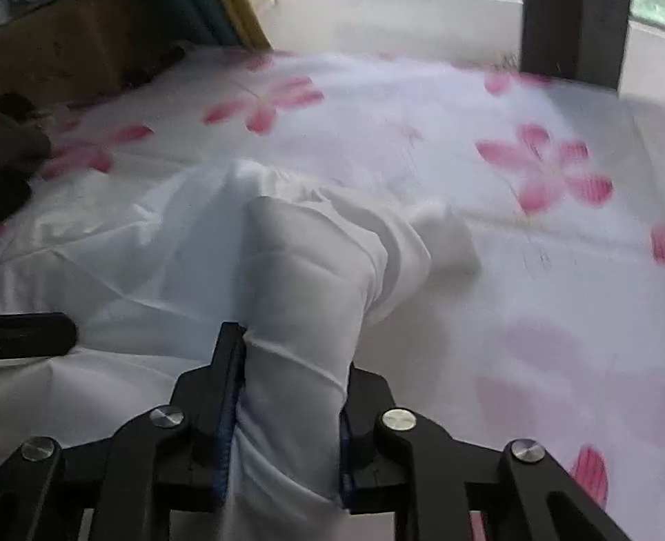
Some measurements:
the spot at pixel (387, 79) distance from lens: 14.8 in.
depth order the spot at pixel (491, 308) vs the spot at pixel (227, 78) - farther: The spot at pixel (227, 78).
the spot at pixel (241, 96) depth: 14.9 in.
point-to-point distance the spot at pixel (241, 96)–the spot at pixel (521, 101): 10.3 in.
